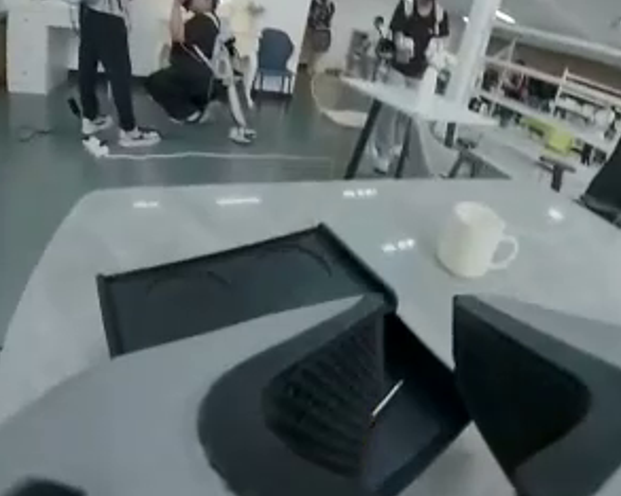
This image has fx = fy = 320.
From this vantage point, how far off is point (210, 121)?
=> Approx. 104.8 in
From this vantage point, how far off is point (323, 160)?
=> Approx. 98.4 in
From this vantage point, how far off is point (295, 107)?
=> Approx. 137.0 in
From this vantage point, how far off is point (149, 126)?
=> Approx. 95.2 in
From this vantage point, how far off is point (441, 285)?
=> Approx. 17.8 in
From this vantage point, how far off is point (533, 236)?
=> Approx. 22.8 in
